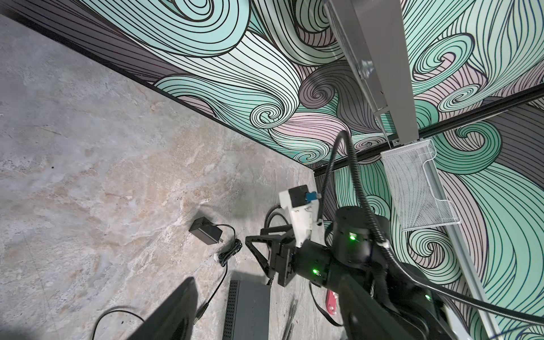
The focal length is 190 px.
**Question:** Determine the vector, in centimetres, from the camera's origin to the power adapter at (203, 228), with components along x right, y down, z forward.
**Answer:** -12.0, 9.3, 35.3

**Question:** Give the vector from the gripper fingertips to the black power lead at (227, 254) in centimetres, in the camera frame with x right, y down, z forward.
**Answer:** -8.3, 10.3, 30.3

